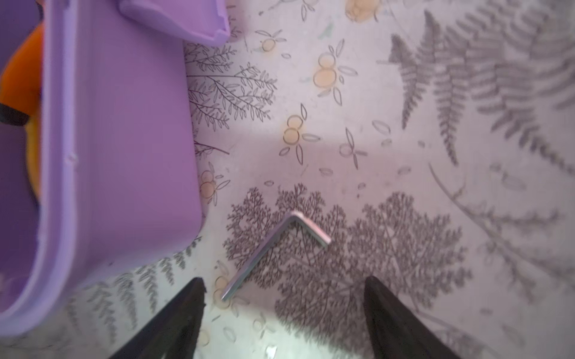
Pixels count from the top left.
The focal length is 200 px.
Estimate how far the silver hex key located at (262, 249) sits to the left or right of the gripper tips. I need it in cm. 1.1 cm to the left
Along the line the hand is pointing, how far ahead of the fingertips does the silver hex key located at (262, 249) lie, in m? 0.022 m
